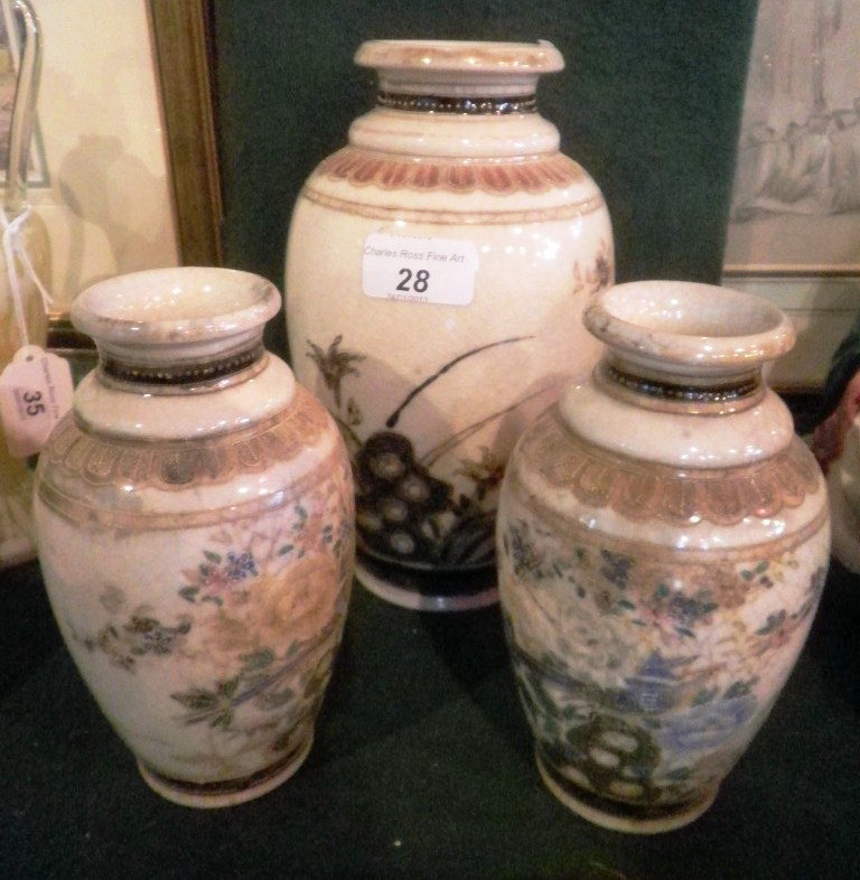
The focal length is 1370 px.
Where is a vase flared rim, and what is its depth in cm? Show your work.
Location: (689, 326)
Edge pixels: (586, 312), (794, 337)
Size in the image = √((794 - 586)² + (337 - 312)²) = 209 px
Physical size ≈ 8.0 cm
Depth = focal length × physical size / size in the image = 1370 × 8.0 / 209 = 52.4 cm
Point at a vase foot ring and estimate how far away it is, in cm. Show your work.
Location: (618, 810)
Edge pixels: (544, 783), (692, 821)
Size in the image = √((692 - 544)² + (821 - 783)²) = 153 px
Physical size ≈ 6.4 cm
Depth = focal length × physical size / size in the image = 1370 × 6.4 / 153 = 57.3 cm
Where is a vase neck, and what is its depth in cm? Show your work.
Location: (180, 370)
Edge pixels: (99, 374), (264, 365)
Size in the image = √((264 - 99)² + (374 - 365)²) = 165 px
Physical size ≈ 6.2 cm
Depth = focal length × physical size / size in the image = 1370 × 6.2 / 165 = 51.5 cm
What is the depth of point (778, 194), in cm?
82.6
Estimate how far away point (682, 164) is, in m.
0.727
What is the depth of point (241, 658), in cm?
52.4
